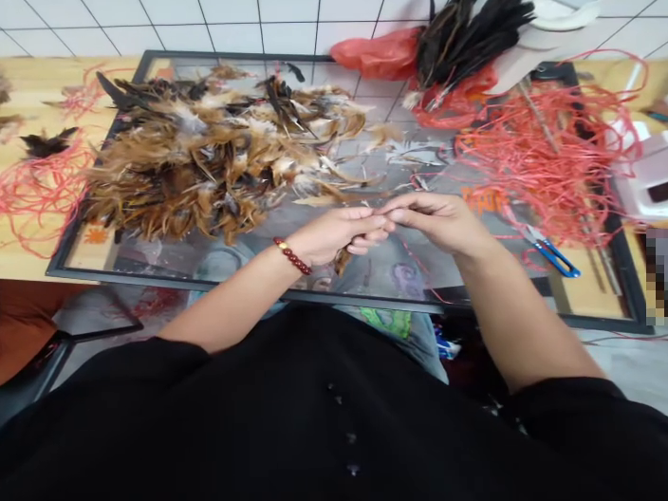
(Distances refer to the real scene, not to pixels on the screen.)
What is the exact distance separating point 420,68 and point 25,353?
1122mm

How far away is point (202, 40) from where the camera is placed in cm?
47.6

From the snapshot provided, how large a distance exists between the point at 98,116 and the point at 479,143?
664mm

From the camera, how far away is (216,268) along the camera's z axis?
1.824 feet

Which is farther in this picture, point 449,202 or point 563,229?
point 563,229

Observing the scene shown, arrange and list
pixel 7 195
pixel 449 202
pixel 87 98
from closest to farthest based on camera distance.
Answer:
pixel 449 202 < pixel 7 195 < pixel 87 98

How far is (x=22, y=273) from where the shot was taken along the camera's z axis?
37.1 centimetres

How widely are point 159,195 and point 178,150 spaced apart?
88mm

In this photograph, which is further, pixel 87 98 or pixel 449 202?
pixel 87 98

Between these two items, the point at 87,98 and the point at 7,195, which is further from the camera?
the point at 87,98

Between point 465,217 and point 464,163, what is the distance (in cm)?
22.5

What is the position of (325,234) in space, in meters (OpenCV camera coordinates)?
(-0.010, -0.022, 0.311)

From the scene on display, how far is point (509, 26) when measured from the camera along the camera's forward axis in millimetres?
414

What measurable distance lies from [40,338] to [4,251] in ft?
1.378

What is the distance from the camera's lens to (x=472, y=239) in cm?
34.5

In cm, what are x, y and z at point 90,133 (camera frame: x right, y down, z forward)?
(-42.4, -27.0, 43.0)

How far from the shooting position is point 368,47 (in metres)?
0.483

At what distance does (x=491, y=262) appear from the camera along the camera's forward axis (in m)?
0.351

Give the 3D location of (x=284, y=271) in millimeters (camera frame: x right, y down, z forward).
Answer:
(-56, 31, 325)

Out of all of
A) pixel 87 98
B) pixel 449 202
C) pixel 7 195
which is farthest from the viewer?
pixel 87 98

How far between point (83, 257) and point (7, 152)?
33.1cm

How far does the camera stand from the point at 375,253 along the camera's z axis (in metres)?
0.607

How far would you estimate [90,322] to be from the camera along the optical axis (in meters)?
1.119
